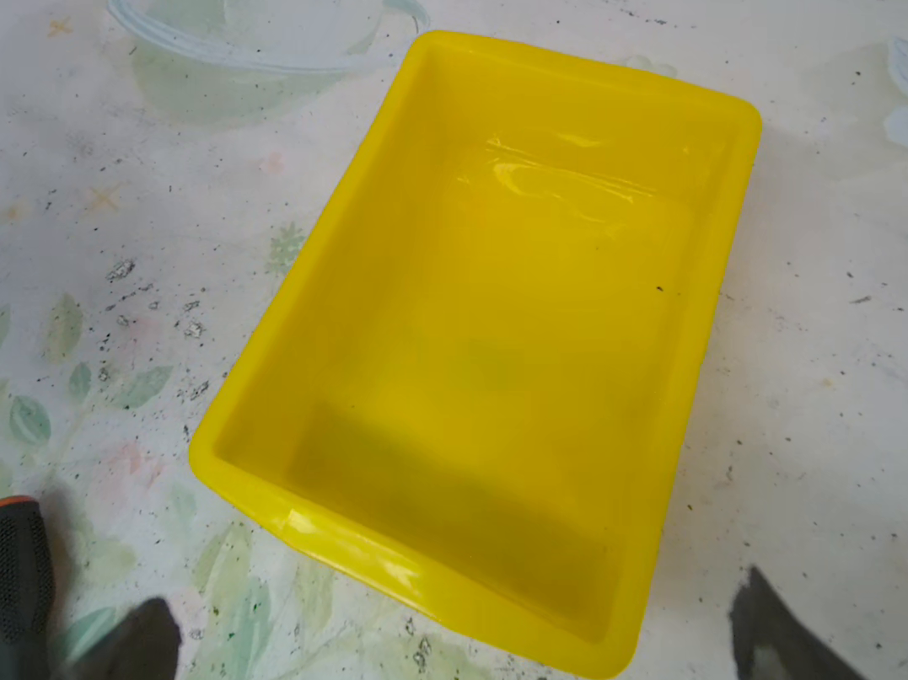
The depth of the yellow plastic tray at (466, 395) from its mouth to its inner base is 7.2 cm.
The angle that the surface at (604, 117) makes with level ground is 90 degrees.
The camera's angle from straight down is 22 degrees.
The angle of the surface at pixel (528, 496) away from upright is 90 degrees.
